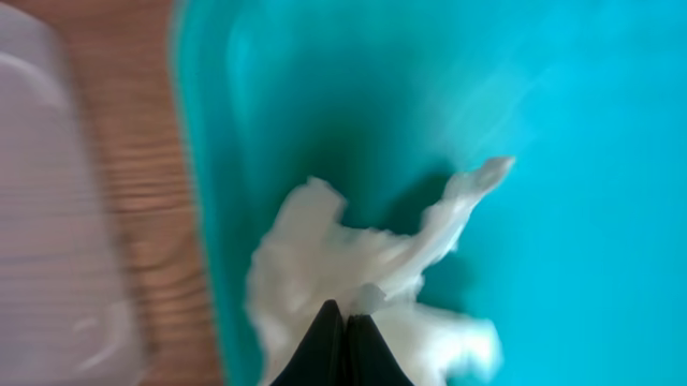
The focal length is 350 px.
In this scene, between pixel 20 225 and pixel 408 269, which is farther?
pixel 20 225

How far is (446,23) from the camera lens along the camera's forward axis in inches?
4.79

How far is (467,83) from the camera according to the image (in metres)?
0.124

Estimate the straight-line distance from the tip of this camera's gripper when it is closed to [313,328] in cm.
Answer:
2.2

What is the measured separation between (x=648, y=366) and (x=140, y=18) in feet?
0.786

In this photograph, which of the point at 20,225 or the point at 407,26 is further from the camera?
the point at 20,225

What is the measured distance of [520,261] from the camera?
0.131 metres

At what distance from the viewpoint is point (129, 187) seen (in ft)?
0.496

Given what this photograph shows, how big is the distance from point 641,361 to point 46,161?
25.6 cm

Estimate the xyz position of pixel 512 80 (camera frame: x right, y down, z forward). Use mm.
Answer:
(59, -40, 122)

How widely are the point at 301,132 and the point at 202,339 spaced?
104 millimetres

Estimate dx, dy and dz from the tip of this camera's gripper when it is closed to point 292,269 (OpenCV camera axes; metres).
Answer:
(-0.019, -0.004, 0.042)

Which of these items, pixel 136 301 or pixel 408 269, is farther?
pixel 136 301

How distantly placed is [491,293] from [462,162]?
5.2 centimetres

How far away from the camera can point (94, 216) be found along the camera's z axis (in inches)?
6.03

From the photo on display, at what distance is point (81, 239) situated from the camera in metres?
0.156

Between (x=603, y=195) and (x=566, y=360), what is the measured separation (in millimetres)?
65

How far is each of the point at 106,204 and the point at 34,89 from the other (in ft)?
0.186

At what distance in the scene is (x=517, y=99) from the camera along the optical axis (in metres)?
0.123

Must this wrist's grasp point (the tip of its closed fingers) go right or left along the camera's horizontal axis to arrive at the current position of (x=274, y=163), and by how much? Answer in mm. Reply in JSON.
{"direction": "left", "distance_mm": 27}

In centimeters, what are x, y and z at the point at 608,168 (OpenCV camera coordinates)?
(9.3, -0.9, 12.2)

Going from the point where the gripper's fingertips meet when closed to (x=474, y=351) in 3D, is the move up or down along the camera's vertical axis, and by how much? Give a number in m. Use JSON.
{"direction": "down", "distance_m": 0.029}

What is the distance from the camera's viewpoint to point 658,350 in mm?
129

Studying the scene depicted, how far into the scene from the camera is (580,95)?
0.392 ft

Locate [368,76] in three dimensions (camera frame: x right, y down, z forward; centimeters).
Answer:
(0.9, -4.3, 12.8)
